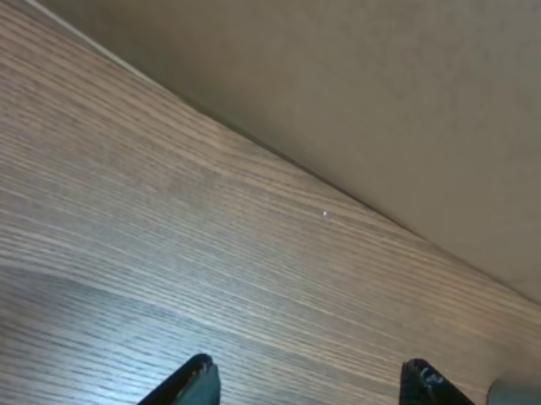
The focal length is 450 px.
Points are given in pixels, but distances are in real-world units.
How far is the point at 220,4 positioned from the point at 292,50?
55 millimetres

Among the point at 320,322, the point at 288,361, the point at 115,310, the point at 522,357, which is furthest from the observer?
the point at 522,357

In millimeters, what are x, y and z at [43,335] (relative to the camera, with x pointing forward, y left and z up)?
(296, 144, -85)

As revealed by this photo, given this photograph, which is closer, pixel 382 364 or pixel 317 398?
pixel 317 398

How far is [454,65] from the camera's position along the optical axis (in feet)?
0.903

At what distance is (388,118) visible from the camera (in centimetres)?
33.9

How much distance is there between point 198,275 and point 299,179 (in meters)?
0.137

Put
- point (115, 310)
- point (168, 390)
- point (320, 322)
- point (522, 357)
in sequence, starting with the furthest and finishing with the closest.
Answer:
1. point (522, 357)
2. point (320, 322)
3. point (115, 310)
4. point (168, 390)

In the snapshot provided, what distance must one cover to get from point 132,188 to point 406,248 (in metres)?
0.285

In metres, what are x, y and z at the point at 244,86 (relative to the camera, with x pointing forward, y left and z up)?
(0.368, 0.020, 0.093)

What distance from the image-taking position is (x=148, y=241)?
345 millimetres

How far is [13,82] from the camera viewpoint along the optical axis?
1.092ft

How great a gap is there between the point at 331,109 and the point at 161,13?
0.141m

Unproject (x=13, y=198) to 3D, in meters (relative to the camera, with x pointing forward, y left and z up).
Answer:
(0.311, 0.169, 0.002)

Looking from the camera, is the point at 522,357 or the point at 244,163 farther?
the point at 522,357

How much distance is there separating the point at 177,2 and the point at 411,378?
300 mm

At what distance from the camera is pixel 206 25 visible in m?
0.324

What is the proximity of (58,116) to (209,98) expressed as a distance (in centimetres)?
11.6

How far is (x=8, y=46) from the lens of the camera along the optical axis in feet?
1.110

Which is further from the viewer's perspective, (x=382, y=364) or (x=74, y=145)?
(x=382, y=364)

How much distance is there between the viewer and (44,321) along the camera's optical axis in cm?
29.9

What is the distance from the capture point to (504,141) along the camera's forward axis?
317mm

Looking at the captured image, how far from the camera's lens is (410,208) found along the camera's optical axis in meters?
0.442
